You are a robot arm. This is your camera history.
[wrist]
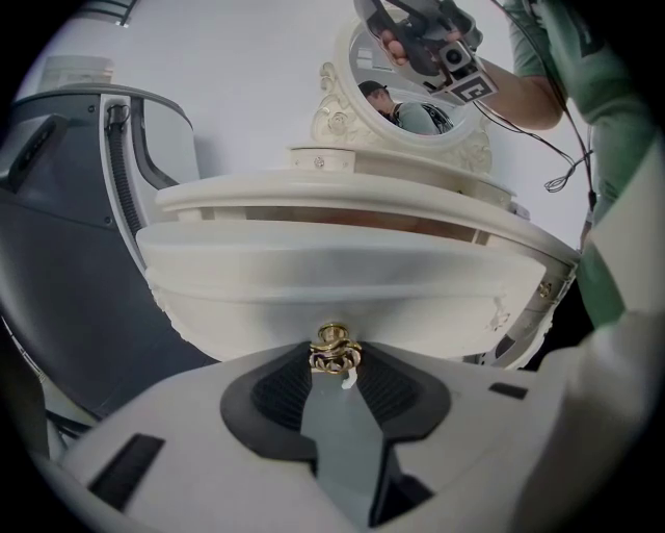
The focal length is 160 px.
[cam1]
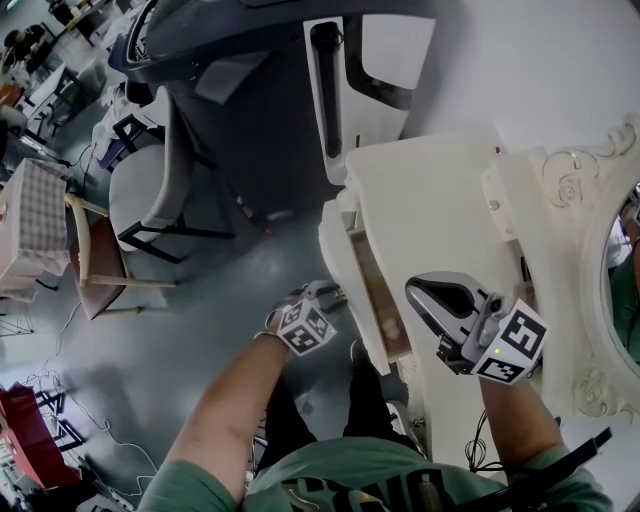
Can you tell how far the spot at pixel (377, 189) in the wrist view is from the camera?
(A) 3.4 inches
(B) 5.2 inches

B

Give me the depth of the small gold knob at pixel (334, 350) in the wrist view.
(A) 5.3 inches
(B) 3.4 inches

B

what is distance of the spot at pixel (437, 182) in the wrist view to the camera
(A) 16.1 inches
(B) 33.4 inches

A

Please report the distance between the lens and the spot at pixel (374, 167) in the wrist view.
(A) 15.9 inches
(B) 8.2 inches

A

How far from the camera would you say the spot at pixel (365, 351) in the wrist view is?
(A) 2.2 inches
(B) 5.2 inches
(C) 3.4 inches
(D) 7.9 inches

C

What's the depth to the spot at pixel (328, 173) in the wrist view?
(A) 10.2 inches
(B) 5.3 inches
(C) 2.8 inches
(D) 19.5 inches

B

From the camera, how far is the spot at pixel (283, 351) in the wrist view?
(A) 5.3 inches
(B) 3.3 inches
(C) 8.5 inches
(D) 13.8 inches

B

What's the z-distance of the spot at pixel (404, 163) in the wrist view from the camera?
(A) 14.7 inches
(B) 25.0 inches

A

